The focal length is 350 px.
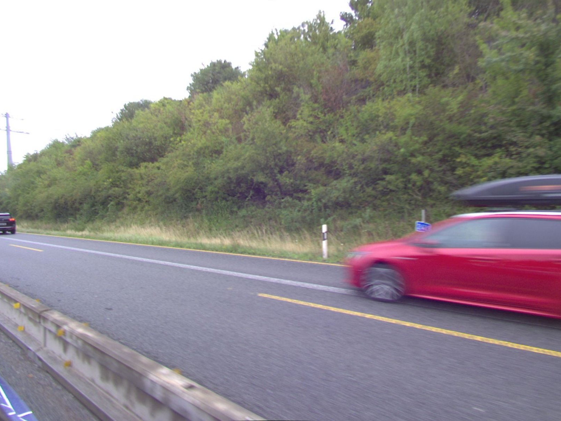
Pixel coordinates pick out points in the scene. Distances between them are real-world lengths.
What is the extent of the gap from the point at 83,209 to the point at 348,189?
2508 cm

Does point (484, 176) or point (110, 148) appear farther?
point (110, 148)

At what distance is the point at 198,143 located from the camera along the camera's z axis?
20708 millimetres

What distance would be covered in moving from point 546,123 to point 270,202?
36.2 ft

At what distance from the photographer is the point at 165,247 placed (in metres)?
15.5

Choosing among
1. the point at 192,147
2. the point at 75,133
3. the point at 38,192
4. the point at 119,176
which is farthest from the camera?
the point at 75,133

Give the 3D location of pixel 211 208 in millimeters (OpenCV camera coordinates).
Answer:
(-3736, -108, 19009)

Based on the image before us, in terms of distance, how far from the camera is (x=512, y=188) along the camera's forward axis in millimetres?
10380

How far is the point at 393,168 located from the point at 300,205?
427 centimetres

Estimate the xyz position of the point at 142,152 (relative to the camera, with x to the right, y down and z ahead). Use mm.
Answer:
(-10851, -4408, 27334)

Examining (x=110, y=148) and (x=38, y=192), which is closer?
(x=110, y=148)

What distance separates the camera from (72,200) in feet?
106

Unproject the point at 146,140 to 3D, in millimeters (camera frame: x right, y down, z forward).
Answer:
(-10184, -5150, 26358)

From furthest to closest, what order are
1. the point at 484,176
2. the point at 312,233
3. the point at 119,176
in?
the point at 119,176 → the point at 312,233 → the point at 484,176

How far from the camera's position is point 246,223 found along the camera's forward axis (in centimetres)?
1666

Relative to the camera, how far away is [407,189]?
12.8 metres

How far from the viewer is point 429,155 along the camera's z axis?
43.2 feet

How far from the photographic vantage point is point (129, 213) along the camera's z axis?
25.3 metres

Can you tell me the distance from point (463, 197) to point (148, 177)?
21572 millimetres

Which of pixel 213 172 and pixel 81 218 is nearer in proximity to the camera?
pixel 213 172

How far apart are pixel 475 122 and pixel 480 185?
6.65 ft

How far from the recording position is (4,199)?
45.6 m

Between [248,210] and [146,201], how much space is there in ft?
36.2
